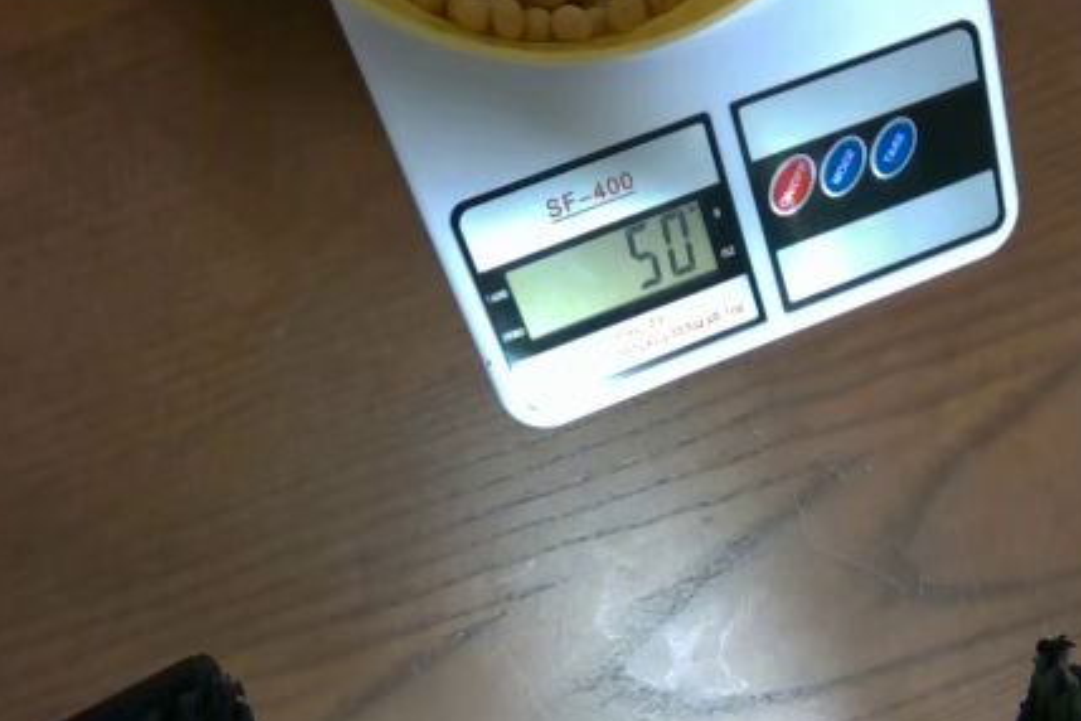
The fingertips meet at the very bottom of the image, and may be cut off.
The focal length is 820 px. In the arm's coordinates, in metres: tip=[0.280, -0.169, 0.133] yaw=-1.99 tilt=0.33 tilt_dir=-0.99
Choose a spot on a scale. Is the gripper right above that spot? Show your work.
Scale: pixel (691, 195)
Where the gripper would land: (542, 455)
Error right in the image ≈ 0.036 m
Error up in the image ≈ 0.071 m
Image right, in the arm's axes = (cos(yaw), sin(yaw)) = (cos(-1.99), sin(-1.99)) = (-0.407, -0.913)
Image up, in the arm's axes = (-sin(yaw), cos(yaw)) = (0.913, -0.407)
Move = error right × image right + error up × image up = 0.036 × (-0.407, -0.913) + 0.071 × (0.913, -0.407) = (0.050, -0.062) m
New position = tip + move = (0.280, -0.169) + (0.050, -0.062) = (0.330, -0.231) m
Distance to move = √(0.050² + (-0.062)²) = 0.080 m
Lined up (within 0.02 m)? 0.080 ≥ 0.02, so no
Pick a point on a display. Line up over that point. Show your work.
Display: pixel (651, 255)
Where the gripper would land: (542, 455)
Error right in the image ≈ 0.027 m
Error up in the image ≈ 0.056 m
Image right, in the arm's axes = (cos(yaw), sin(yaw)) = (cos(-1.99), sin(-1.99)) = (-0.407, -0.913)
Image up, in the arm's axes = (-sin(yaw), cos(yaw)) = (0.913, -0.407)
Move = error right × image right + error up × image up = 0.027 × (-0.407, -0.913) + 0.056 × (0.913, -0.407) = (0.040, -0.047) m
New position = tip + move = (0.280, -0.169) + (0.040, -0.047) = (0.320, -0.216) m
Distance to move = √(0.040² + (-0.047)²) = 0.062 m
Lined up already (within 0.02 m)? 0.062 ≥ 0.02, so no
